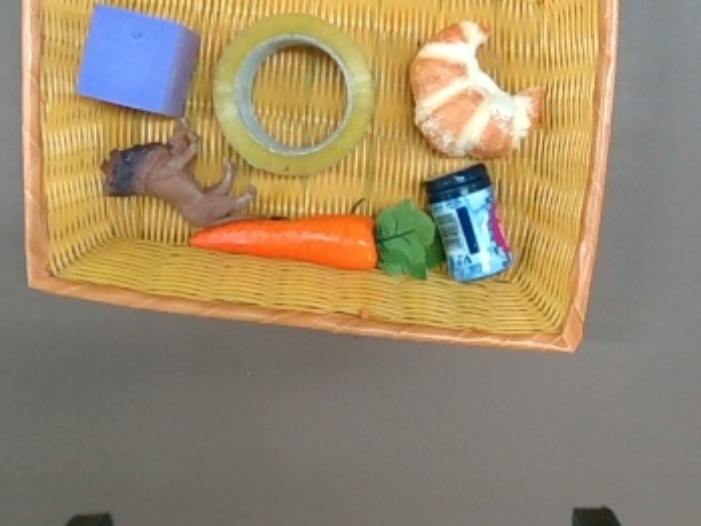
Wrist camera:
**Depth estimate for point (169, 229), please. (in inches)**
Approximately 23.7 inches.

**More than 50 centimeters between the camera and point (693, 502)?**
yes

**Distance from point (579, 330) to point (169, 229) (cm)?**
Somewhere around 31.3 centimeters.

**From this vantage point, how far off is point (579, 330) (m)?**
I'd say 0.544 meters.

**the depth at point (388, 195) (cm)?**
58.9 centimeters, roughly.

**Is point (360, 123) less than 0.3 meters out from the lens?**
no

